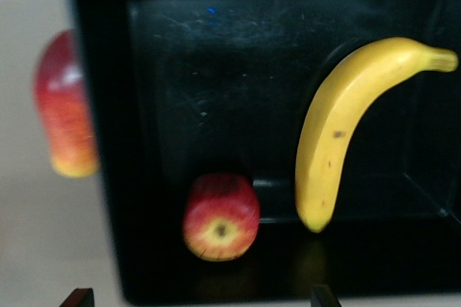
The distance of the small red apple at [221, 211] from the banana at [383, 62] is about 168 millimetres.
In camera coordinates, the banana has a depth of 273 millimetres.
The small red apple at [221, 211] is at a depth of 293 millimetres.
The estimated width of the small red apple at [221, 211] is 61 millimetres.
